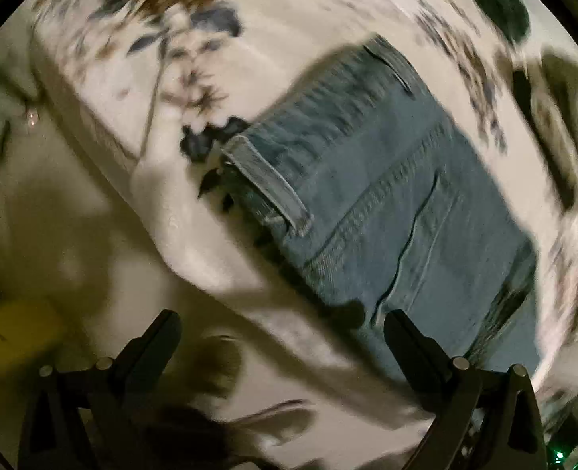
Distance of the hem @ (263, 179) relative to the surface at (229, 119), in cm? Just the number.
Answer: 9
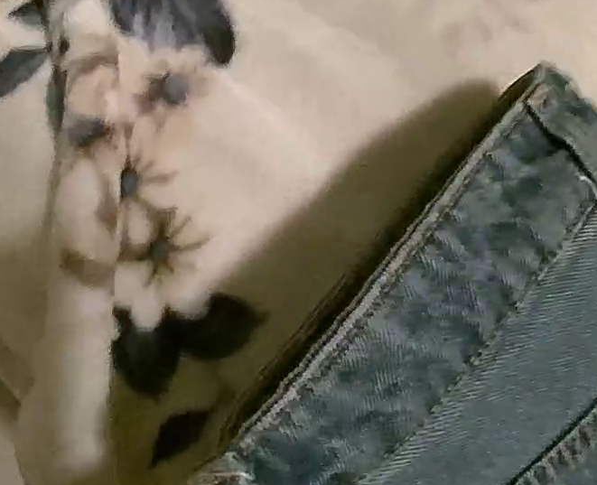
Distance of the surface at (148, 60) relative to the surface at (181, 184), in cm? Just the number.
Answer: 6
